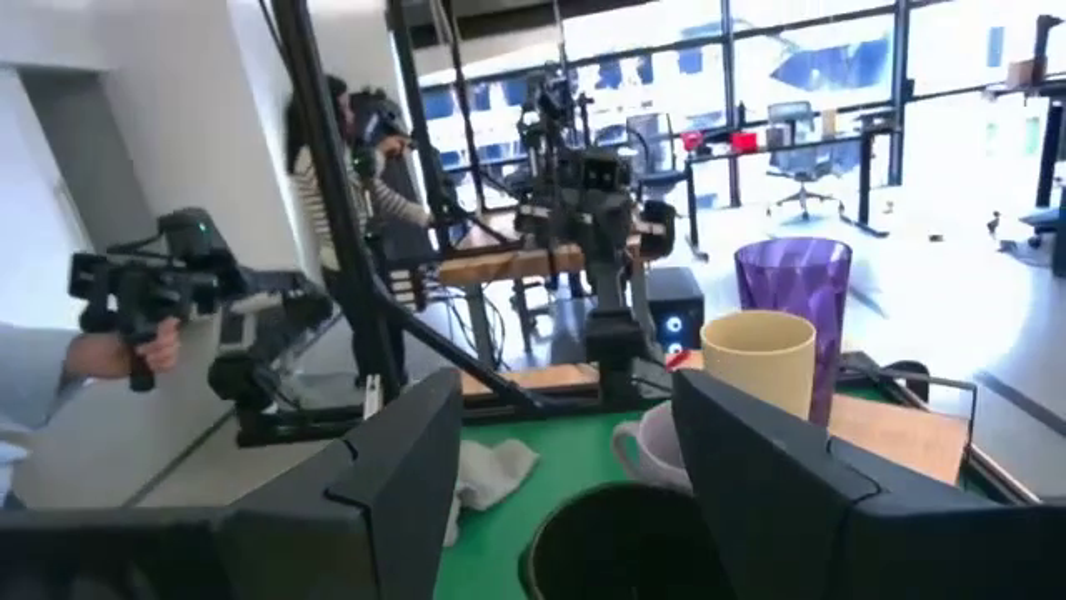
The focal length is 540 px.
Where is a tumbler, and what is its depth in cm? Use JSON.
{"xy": [793, 269], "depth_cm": 44.5}
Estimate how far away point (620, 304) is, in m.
0.774
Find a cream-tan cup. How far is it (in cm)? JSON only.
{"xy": [745, 359], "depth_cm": 36.0}
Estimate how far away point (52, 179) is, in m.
3.581
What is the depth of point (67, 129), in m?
3.708
